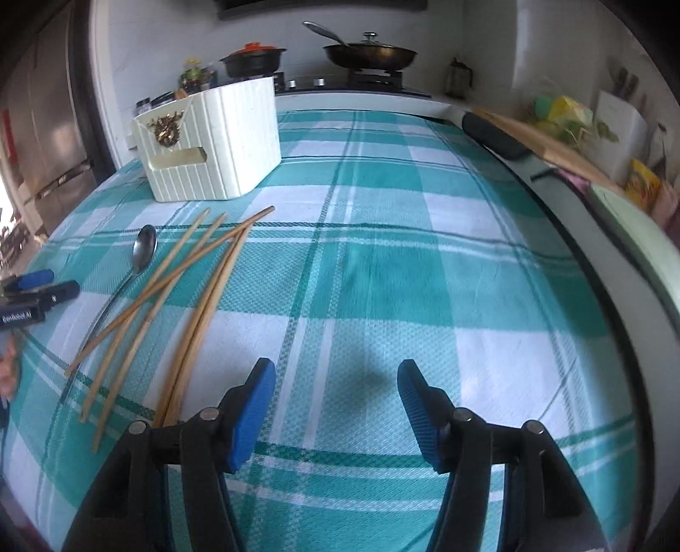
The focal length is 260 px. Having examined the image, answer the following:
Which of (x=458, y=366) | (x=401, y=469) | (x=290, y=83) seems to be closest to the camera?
(x=401, y=469)

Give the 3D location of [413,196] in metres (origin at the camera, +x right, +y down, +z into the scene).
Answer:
(0.081, -0.100, 0.250)

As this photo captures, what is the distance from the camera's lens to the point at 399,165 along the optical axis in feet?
1.002

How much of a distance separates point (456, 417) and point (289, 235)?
18.0cm

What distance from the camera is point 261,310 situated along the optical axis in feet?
0.521

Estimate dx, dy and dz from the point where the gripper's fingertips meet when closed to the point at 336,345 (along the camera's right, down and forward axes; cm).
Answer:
(0.0, -0.8, 1.4)

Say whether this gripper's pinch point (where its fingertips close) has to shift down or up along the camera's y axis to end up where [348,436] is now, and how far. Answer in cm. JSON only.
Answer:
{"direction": "down", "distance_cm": 3.1}

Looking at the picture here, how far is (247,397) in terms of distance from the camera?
0.277 feet

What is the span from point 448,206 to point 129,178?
0.571 meters

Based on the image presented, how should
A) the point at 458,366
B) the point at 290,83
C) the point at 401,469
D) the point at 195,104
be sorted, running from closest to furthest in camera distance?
the point at 401,469 → the point at 458,366 → the point at 195,104 → the point at 290,83

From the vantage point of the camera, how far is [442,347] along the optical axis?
13.9 cm

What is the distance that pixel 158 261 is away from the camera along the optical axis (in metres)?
0.195

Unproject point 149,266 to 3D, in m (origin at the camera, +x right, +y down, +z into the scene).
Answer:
(-0.166, -0.024, 0.190)

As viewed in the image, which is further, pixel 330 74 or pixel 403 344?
pixel 330 74

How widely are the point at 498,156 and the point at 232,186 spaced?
16.33 inches

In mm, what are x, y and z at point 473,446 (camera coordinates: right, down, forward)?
(39, 44, 57)

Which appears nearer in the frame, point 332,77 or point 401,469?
point 401,469

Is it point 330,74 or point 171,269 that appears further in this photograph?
point 330,74

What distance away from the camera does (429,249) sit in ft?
0.635

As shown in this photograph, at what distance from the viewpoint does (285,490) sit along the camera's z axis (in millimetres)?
92

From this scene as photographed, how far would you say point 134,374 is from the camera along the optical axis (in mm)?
125

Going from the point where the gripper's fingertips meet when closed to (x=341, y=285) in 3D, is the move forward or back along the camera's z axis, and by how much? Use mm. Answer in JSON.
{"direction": "forward", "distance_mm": 42}

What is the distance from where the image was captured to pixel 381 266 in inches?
7.18

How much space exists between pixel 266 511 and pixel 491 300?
18.5 cm

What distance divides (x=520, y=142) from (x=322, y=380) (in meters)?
0.408

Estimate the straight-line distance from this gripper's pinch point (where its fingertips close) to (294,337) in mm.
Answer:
32

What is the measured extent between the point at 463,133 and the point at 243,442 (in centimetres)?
67.3
